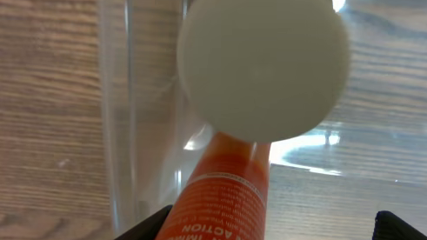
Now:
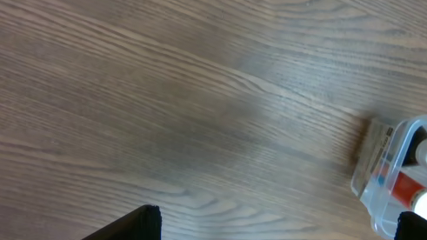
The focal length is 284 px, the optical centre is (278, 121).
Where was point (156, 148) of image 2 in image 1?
out of view
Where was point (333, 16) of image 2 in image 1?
out of view
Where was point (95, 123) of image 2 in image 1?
out of view
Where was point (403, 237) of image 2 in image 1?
on the gripper
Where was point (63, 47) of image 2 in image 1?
out of view
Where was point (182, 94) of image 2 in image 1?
out of view
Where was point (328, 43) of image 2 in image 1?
out of view
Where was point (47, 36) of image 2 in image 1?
out of view
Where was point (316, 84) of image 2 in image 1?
out of view
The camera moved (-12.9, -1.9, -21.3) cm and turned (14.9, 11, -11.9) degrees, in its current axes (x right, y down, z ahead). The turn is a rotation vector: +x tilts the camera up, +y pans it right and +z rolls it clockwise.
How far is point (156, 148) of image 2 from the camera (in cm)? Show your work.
Match in image 1: out of view, so can't triangulate
Depth by eye ≈ 34.2 cm
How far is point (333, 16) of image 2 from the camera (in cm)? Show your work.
Match in image 1: out of view, so can't triangulate
Depth by eye ≈ 34.7 cm
